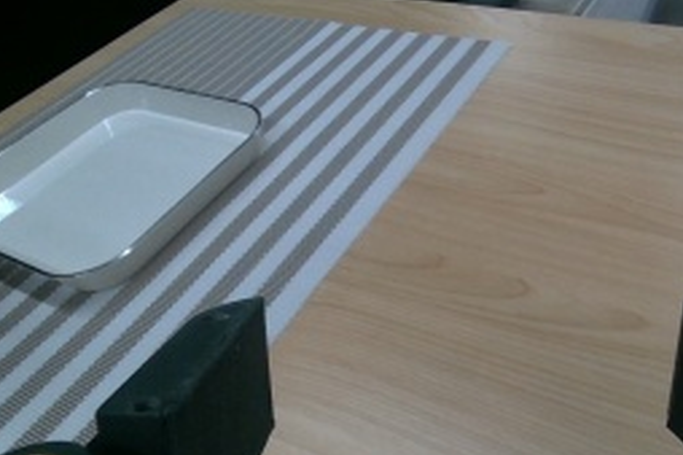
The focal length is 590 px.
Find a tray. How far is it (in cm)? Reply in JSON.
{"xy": [82, 197], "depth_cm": 33.9}
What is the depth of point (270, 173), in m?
0.330
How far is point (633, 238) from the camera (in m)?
0.263
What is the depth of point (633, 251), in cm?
25.8
